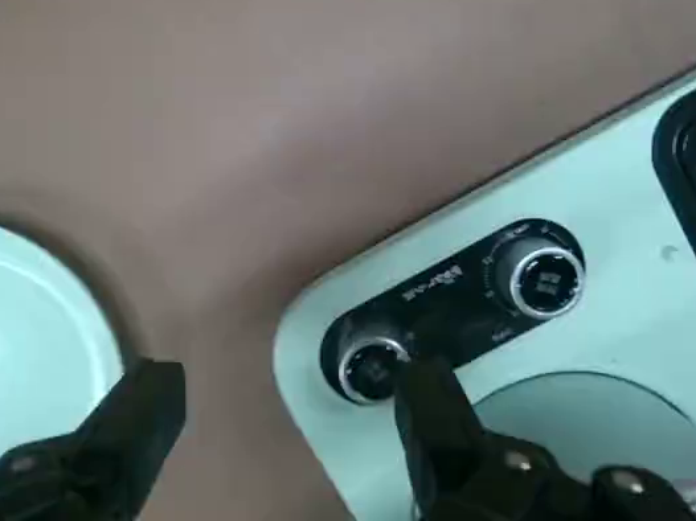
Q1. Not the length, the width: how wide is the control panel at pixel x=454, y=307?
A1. 0.048 m.

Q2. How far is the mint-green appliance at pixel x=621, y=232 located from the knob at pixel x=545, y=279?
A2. 0.047 m.

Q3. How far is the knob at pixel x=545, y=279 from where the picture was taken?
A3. 0.209 m.

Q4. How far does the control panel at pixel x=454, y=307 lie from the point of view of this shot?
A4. 0.228 m.

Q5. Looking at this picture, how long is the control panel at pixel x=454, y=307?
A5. 0.127 m.

